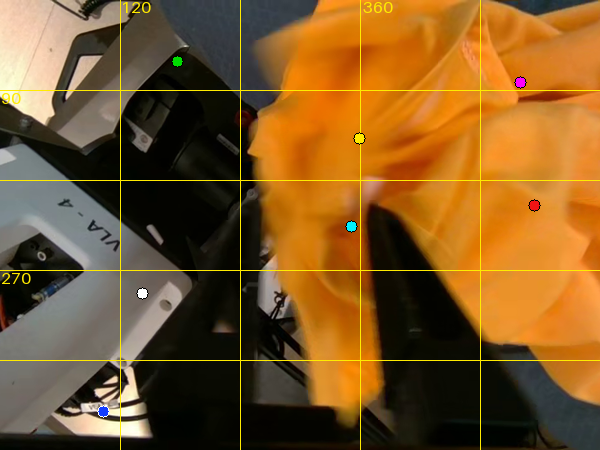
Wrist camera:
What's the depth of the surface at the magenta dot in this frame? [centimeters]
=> 14.9 cm
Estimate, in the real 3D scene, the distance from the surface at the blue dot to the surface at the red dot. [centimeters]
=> 47.4 cm
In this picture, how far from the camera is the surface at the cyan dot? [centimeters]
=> 12.9 cm
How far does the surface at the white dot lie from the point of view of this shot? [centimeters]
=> 31.3 cm
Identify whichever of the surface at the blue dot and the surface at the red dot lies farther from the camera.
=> the surface at the blue dot
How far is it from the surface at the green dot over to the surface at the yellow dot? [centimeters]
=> 53.6 cm
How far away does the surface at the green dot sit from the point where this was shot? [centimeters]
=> 58.0 cm
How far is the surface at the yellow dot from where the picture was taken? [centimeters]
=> 12.9 cm
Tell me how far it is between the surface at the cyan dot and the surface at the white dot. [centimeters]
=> 23.8 cm
